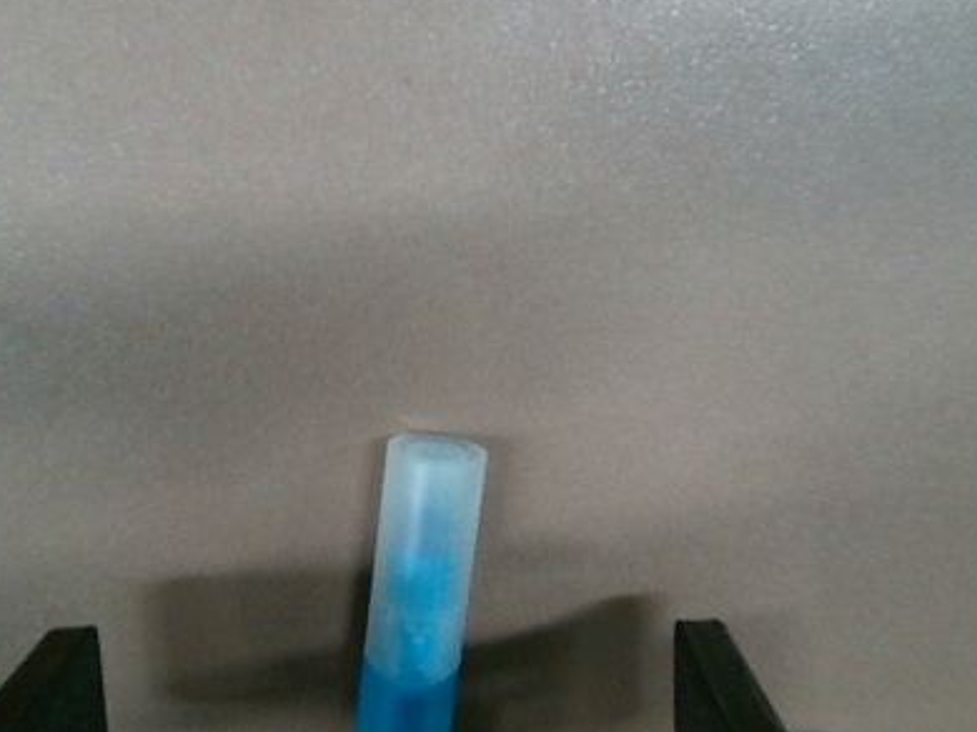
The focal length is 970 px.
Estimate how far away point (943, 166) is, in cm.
15.0
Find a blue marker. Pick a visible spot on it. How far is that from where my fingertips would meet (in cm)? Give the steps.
Where the fingertips would meet: at (390, 640), depth ≈ 16.4 cm
Blue marker: at (419, 648), depth ≈ 15.0 cm
Ahead = object depth - fingertip depth = 15.0 - 16.4 = -1.4 cm
Right of the fingertips ≈ 0.5 cm
Down from the fingertips ≈ -0.4 cm
Distance = √(ahead² + right² + down²) = √((-1.4)² + 0.5² + (-0.4)²) = 1.5 cm
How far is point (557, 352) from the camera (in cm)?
15.3
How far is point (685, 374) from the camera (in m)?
0.154
